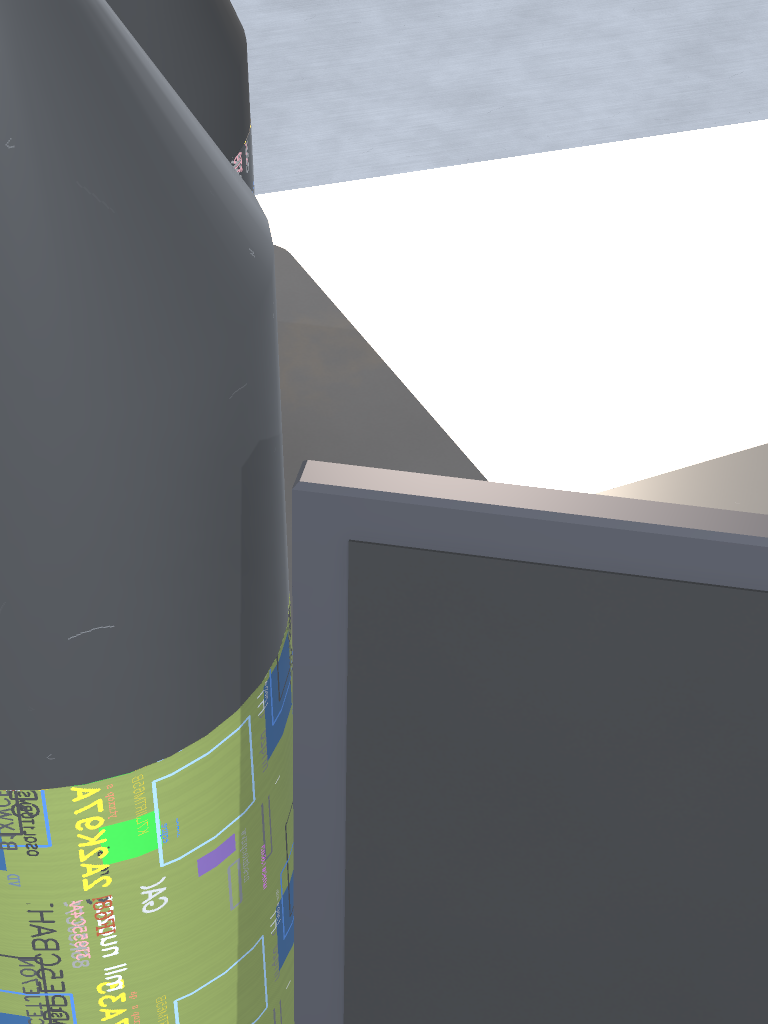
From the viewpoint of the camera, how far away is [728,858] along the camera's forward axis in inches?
16.70

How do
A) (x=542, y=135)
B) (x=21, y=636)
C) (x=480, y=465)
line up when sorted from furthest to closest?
1. (x=542, y=135)
2. (x=480, y=465)
3. (x=21, y=636)

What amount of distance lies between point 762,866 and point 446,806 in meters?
0.052

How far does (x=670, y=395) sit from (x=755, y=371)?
28 millimetres

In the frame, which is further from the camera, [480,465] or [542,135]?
[542,135]

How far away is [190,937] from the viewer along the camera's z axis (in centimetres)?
47.9

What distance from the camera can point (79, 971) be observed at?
0.474 m

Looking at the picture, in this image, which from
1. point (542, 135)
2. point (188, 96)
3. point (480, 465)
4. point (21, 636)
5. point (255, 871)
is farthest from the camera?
point (542, 135)

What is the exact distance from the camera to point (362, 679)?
0.418m

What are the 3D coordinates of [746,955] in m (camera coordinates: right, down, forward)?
(0.060, 0.073, 0.435)

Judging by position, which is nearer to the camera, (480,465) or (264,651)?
(264,651)

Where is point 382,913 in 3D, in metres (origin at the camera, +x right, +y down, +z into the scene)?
(0.000, 0.068, 0.445)

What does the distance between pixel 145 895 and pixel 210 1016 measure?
44 millimetres

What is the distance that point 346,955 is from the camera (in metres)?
0.453

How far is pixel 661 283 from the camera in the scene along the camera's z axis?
2.626ft

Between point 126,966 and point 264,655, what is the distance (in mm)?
66

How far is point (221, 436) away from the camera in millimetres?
413

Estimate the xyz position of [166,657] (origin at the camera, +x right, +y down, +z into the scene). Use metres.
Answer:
(-0.036, 0.024, 0.431)

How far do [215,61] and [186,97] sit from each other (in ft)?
0.039

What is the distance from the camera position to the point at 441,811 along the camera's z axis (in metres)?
0.430

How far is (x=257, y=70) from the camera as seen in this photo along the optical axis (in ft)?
6.731

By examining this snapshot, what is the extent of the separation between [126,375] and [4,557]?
0.036 meters

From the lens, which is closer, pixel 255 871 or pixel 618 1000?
pixel 618 1000
